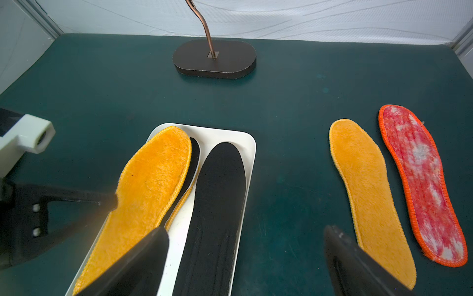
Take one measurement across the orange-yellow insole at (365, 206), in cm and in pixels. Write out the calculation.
Physical span ≈ 6.6 cm
Edge pixels: (351, 211), (392, 199)
Span in pixels = √((392 - 351)² + (211 - 199)²) = 43 px
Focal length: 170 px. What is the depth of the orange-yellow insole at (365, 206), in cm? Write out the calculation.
Depth = focal length × physical span / span in pixels = 170 × 6.6 / 43 = 26.1 cm
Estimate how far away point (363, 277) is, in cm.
6.5
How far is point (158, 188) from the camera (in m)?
0.256
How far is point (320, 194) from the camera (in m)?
0.266
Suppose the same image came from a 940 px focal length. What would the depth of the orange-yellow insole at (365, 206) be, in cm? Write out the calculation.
Depth = focal length × physical span / span in pixels = 940 × 6.6 / 43 = 144.3 cm
